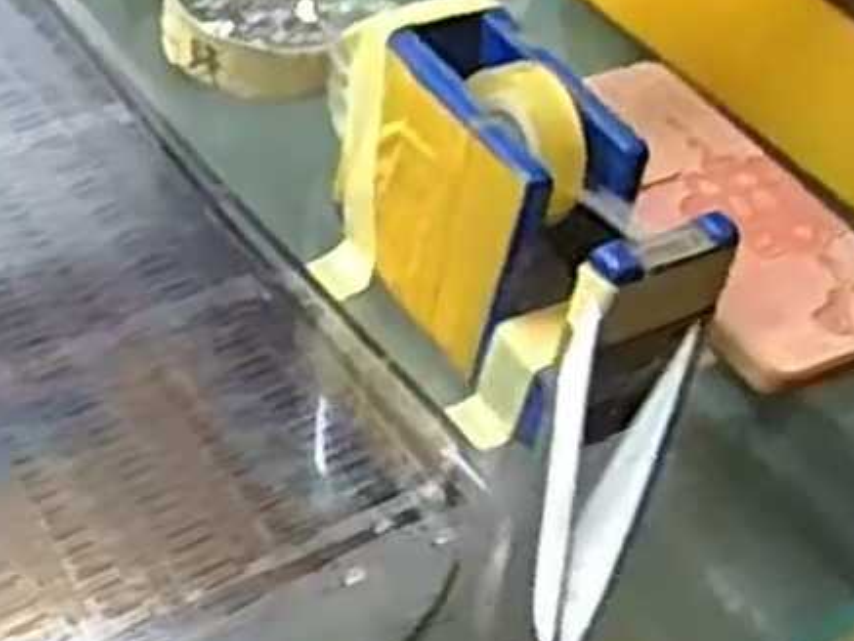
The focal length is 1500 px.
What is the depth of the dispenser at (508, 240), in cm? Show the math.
Opposite edges: (339, 41), (667, 358)
Actual span ≈ 14.1 cm
Span in the image = √((667 − 339)² + (358 − 41)²) = 456 px
Distance = focal length × actual span / span in the image = 1500 × 14.1 / 456 = 46.4 cm
